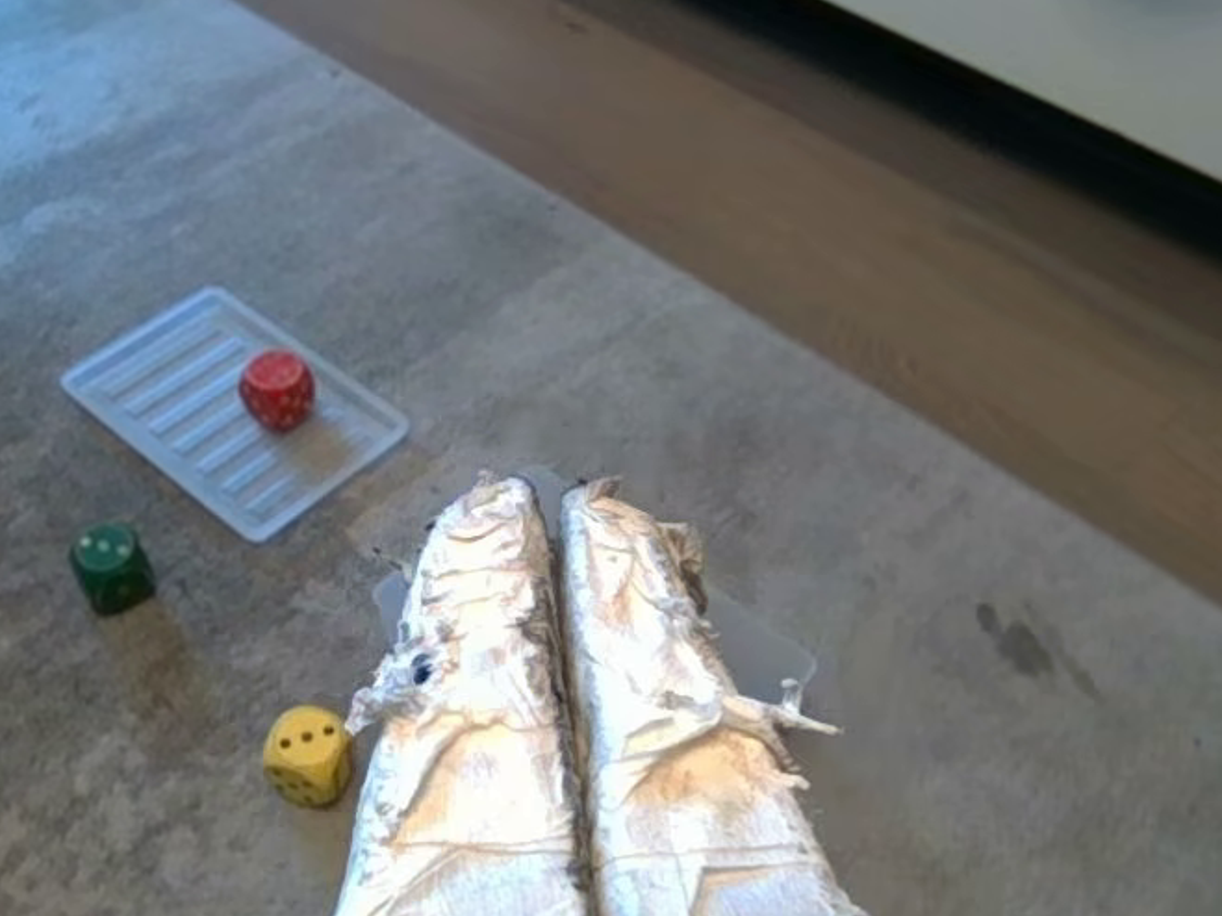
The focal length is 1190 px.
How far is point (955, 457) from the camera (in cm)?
103.0
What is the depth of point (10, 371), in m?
1.075
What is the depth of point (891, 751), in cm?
85.4
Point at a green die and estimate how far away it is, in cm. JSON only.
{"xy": [108, 555], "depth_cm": 88.3}
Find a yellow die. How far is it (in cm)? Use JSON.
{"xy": [305, 753], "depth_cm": 78.9}
